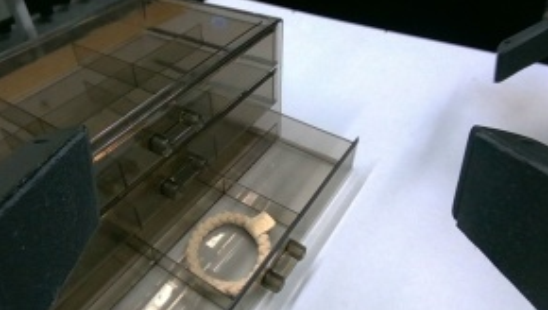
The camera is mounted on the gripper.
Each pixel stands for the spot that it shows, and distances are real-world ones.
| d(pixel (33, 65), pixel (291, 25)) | 32.9cm |
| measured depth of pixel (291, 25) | 52.2cm |
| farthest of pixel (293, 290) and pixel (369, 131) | pixel (369, 131) |
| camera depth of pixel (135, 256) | 23.3cm |
